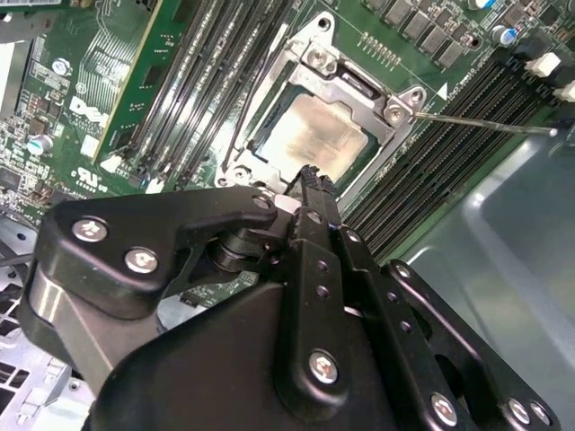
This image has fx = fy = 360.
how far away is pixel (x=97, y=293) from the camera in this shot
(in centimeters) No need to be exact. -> 6 cm
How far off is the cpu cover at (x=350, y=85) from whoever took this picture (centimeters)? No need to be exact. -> 17 cm
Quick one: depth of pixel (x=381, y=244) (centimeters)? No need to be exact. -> 22 cm
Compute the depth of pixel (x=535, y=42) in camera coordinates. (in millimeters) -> 143 mm
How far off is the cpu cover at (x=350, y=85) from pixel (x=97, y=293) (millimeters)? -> 141 mm
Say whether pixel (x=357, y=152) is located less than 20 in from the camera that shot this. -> yes
